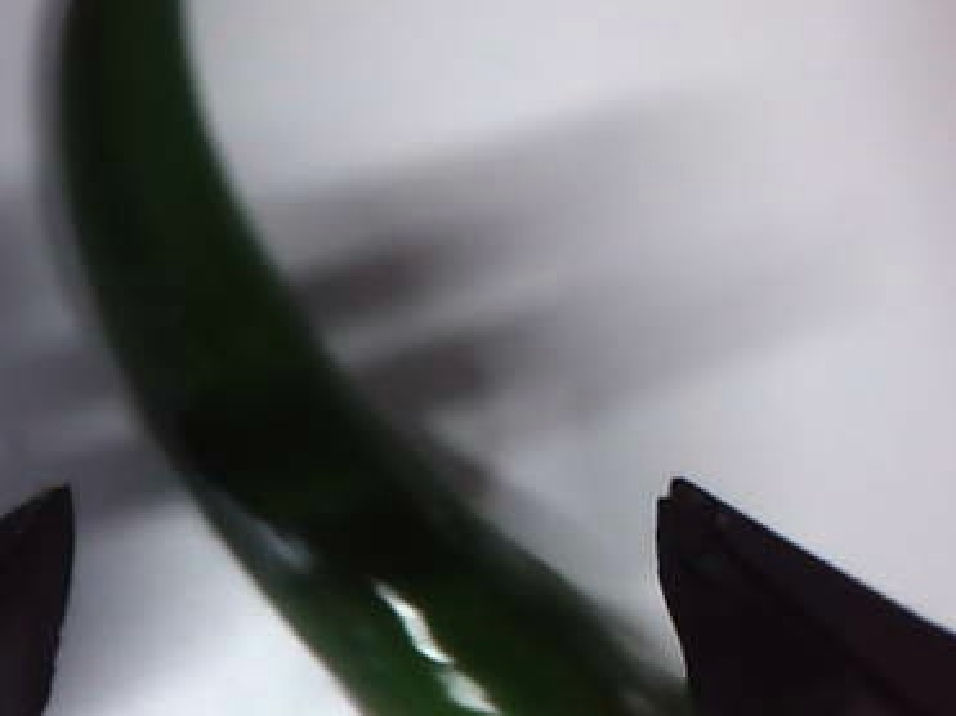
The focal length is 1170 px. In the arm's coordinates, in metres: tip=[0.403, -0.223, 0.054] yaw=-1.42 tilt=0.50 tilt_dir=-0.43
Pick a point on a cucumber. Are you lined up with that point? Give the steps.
Cucumber: pixel (300, 490)
Where the gripper would land: (355, 517)
Offset right in the picture ~ -0.006 m
Offset up in the picture ~ 0.003 m
Picture right, in the arm's axes = (cos(yaw), sin(yaw)) = (cos(-1.42), sin(-1.42)) = (0.150, -0.989)
Picture up, in the arm's axes = (-sin(yaw), cos(yaw)) = (0.989, 0.150)
Move = offset right * picture right + offset up * picture up = -0.006 * (0.150, -0.989) + 0.003 * (0.989, 0.150) = (0.002, 0.006) m
New position = tip + move = (0.403, -0.223) + (0.002, 0.006) = (0.405, -0.217) m
Distance to move = sqrt(0.002**2 + 0.006**2) = 0.006 m
Lined up (within 0.02 m)? 0.006 < 0.02, so yes
